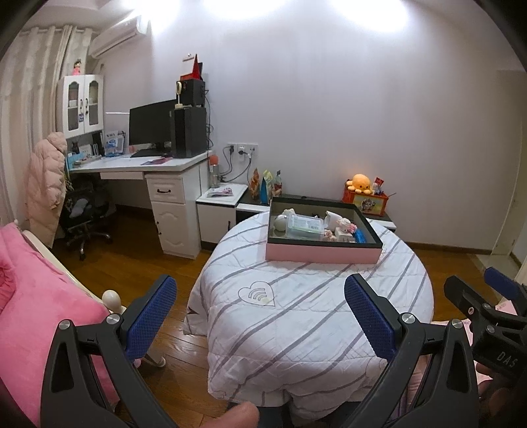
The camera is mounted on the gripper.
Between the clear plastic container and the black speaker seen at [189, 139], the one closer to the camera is the clear plastic container.
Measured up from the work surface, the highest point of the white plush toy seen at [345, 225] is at 5.4 cm.
